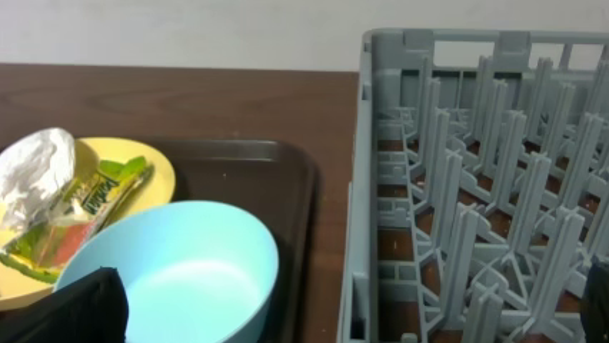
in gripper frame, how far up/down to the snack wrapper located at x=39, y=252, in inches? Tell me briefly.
It's 5.0 in down in the gripper's frame.
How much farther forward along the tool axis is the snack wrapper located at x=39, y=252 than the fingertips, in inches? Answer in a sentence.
Along the gripper's pointing direction, the snack wrapper located at x=39, y=252 lies ahead of the fingertips by 6.9 in.
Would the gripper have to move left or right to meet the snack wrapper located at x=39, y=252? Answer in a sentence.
The snack wrapper located at x=39, y=252 lies to the gripper's left.
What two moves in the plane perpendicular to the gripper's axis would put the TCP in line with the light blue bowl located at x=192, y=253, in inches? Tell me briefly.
Move 4.0 in to the left and 4.9 in down.
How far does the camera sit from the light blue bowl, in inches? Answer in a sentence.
The light blue bowl has a depth from the camera of 12.1 in.
